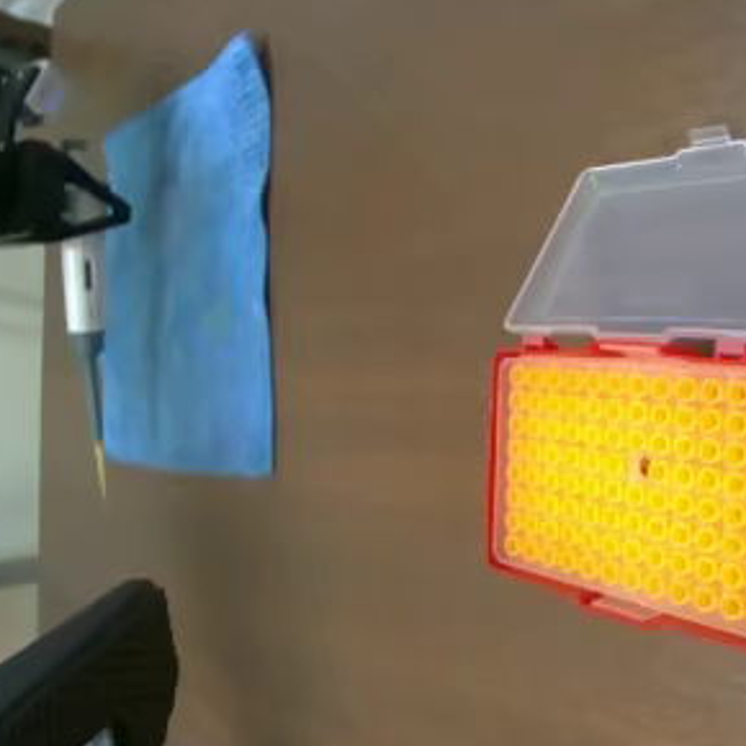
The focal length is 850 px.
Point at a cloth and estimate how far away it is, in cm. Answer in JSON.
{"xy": [186, 261], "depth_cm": 65.4}
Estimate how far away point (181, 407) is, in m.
0.655
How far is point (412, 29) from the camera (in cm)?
46.4
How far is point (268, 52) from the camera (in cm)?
57.9
